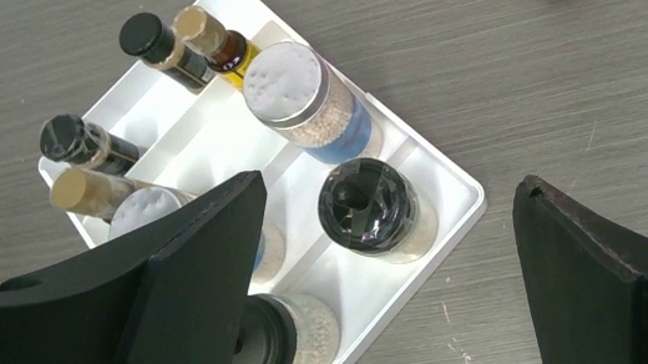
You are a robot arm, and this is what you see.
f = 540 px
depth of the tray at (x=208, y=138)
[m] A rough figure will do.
Approx. 0.53 m
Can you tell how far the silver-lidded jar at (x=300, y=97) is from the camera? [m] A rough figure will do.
Approx. 0.35 m
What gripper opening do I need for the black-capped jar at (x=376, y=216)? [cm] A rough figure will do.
Approx. 6 cm
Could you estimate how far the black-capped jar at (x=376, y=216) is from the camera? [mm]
Approx. 346 mm
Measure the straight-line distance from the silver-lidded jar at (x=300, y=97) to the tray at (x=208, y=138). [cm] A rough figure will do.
Approx. 22 cm
